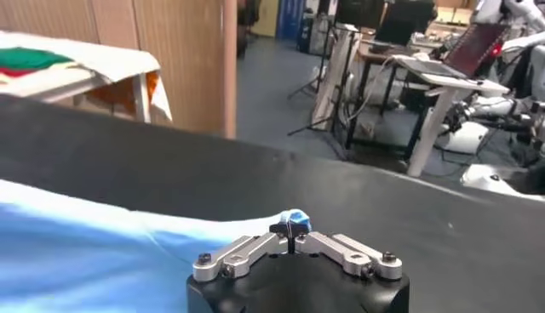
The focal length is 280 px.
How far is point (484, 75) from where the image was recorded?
129.8 cm

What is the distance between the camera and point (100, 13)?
1.77 m

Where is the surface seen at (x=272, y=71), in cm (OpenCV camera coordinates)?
(-1.8, -134.0, 418.9)

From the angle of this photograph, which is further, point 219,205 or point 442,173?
point 442,173

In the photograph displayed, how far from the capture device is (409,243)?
1.170ft

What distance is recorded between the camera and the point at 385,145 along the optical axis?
7.651 ft

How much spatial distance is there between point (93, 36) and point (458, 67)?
7.392 feet

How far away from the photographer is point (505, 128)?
1095 mm

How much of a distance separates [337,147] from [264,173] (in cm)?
196.1

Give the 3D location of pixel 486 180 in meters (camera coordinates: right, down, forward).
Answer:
(1.196, 0.109, 1.561)

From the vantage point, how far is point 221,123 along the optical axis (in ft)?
6.82

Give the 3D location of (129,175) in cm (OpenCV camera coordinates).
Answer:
(-21.5, 2.1, 41.6)

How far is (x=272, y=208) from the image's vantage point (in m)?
0.39

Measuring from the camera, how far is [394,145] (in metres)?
2.33

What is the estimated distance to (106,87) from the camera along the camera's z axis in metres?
1.11

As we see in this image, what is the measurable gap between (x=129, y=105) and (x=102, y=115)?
0.69 meters

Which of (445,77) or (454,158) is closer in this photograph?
(445,77)

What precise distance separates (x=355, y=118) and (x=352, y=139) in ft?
0.64

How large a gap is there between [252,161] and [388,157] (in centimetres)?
198.6

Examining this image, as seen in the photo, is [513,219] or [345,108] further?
[345,108]

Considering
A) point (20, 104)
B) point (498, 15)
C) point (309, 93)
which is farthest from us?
point (309, 93)

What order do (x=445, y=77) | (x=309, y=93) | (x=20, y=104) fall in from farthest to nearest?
(x=309, y=93) → (x=445, y=77) → (x=20, y=104)

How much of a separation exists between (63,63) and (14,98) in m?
0.27
